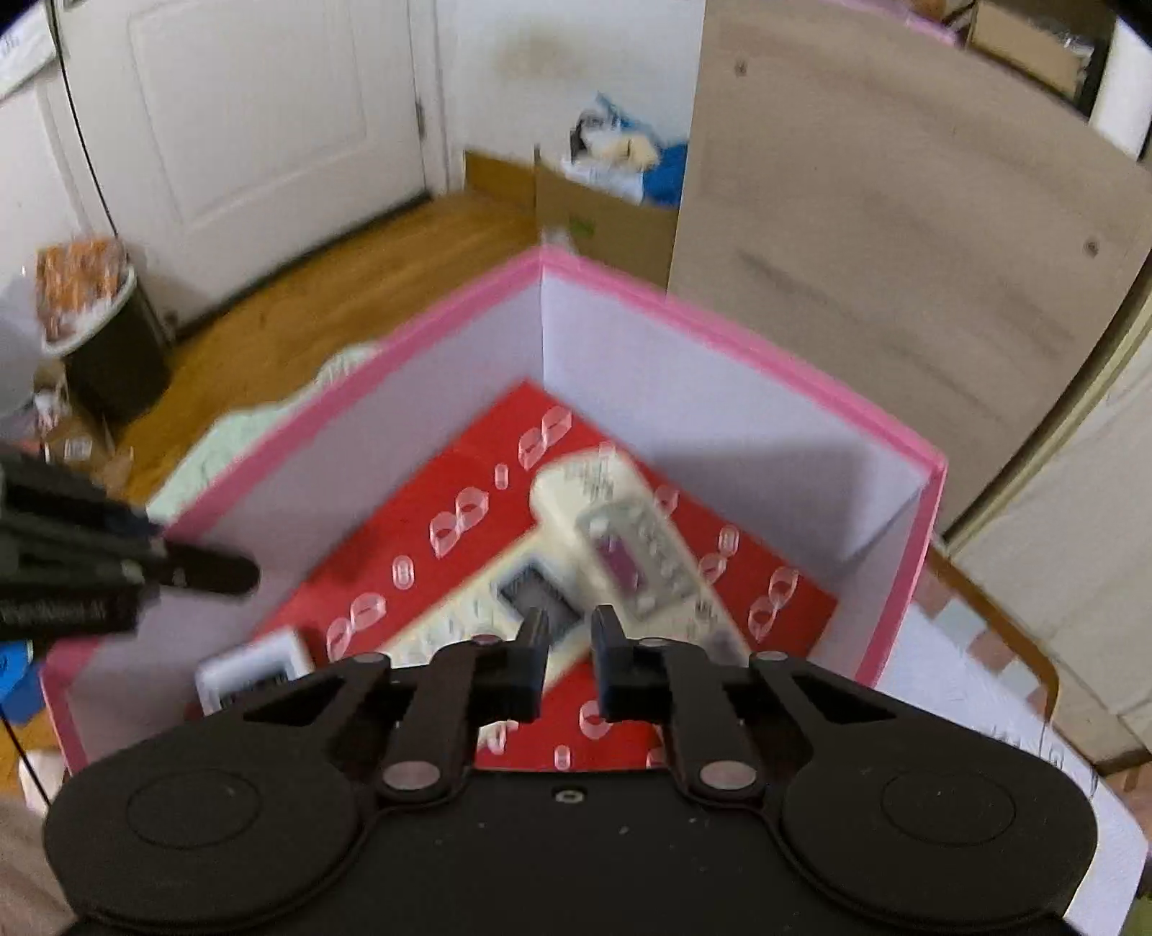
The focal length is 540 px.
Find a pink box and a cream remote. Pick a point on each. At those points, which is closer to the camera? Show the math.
Pink box: pixel (782, 450), depth ≈ 22.8 cm
Cream remote: pixel (594, 502), depth ≈ 25.8 cm
Depths: 22.8 < 25.8
Closer: pink box
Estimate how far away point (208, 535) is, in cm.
17.1
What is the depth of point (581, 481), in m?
0.263
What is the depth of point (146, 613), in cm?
15.6
